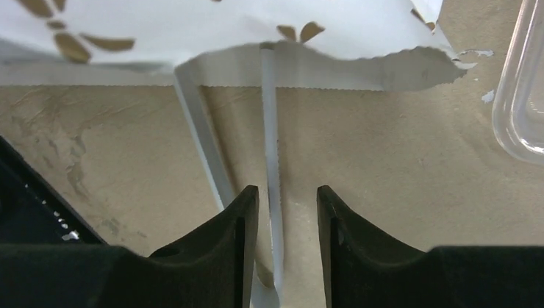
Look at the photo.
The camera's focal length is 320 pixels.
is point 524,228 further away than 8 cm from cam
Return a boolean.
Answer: True
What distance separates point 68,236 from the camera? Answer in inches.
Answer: 8.4 in
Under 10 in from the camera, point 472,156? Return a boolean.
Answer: True
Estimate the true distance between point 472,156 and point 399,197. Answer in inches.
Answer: 1.7 in
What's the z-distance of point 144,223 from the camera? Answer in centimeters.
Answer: 20.5 cm
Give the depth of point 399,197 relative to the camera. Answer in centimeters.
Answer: 17.4 cm
